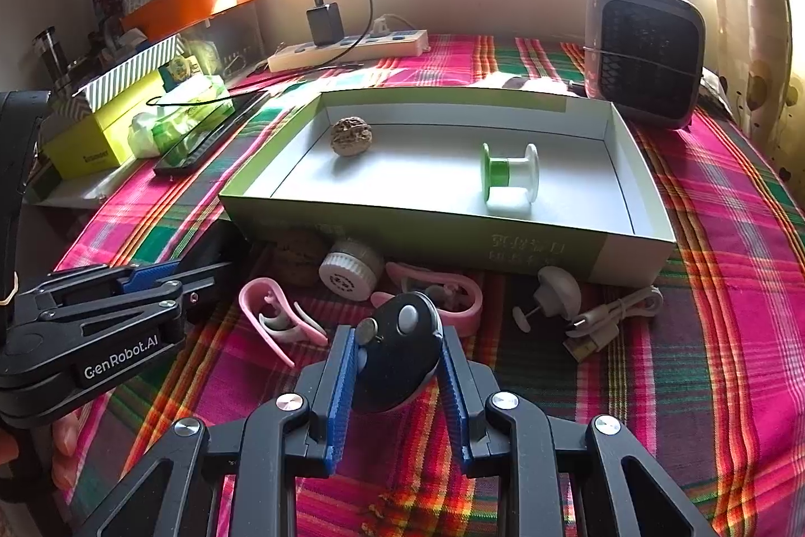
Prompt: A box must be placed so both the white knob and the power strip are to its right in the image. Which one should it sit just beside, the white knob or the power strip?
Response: The power strip.

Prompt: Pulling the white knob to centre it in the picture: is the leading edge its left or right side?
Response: Left.

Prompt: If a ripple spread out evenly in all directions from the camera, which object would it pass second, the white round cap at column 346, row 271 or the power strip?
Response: The power strip.

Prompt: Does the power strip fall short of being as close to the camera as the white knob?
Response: Yes.

